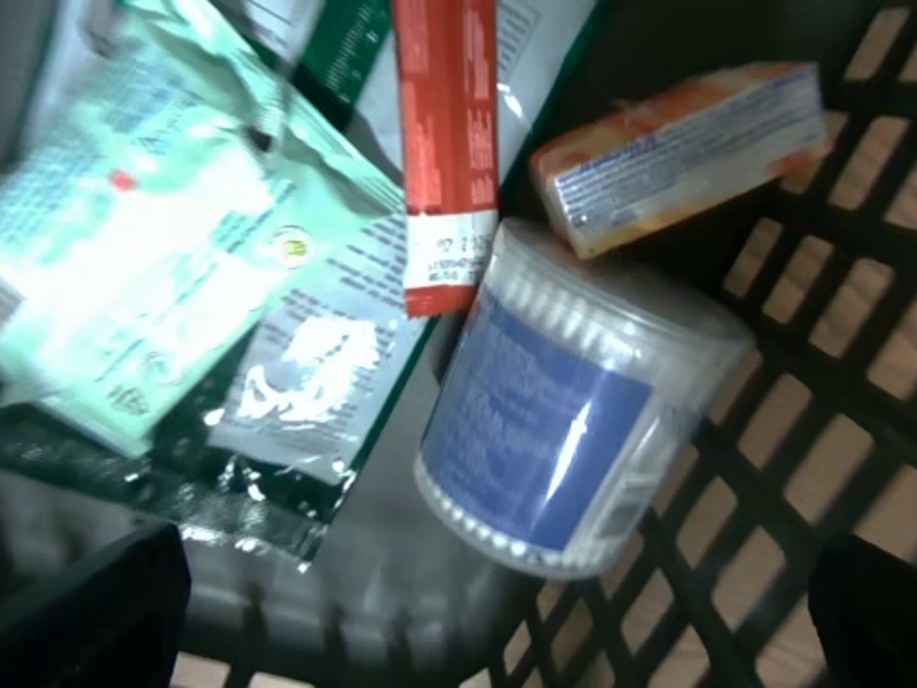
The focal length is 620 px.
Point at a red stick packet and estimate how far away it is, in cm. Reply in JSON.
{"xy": [436, 174], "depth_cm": 18.6}
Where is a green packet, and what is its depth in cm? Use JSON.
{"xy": [190, 188], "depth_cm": 16.7}
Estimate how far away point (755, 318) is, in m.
0.191
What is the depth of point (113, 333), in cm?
18.2
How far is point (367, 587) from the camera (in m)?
0.265
